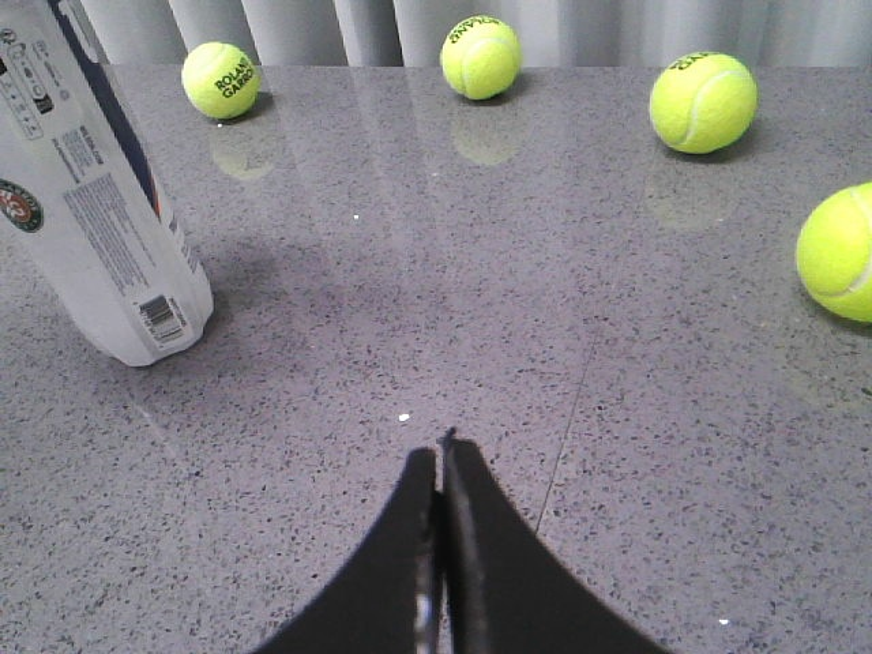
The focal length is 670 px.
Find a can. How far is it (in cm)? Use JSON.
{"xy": [109, 230], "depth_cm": 32.6}
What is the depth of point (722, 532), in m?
0.253
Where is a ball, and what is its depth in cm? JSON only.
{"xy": [838, 251], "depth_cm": 30.5}
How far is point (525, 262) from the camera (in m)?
0.401
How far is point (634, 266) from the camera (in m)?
0.381
